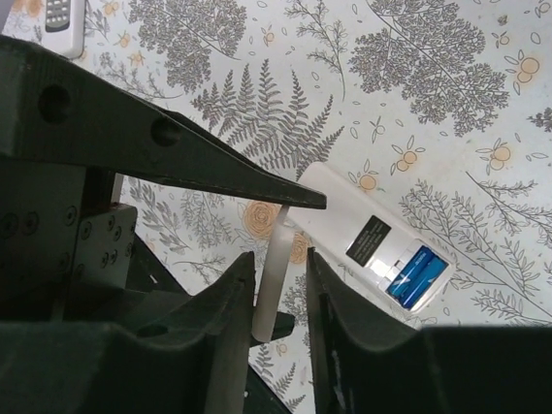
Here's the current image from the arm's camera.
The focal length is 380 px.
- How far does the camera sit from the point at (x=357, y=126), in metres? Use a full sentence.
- Relative to the camera, the point at (x=357, y=126) sits at a depth of 0.302 metres.
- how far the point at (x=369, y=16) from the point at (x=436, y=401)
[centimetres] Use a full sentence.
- Measured point to point, the point at (x=369, y=16) and the point at (x=436, y=401) are 32.0 centimetres apart.
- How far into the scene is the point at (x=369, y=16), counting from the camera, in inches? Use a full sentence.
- The point at (x=369, y=16) sits 11.7 inches from the camera.
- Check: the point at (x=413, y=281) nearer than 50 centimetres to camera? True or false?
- true
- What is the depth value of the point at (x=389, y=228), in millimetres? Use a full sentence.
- The depth of the point at (x=389, y=228) is 274 millimetres.
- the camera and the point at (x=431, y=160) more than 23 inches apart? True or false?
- false
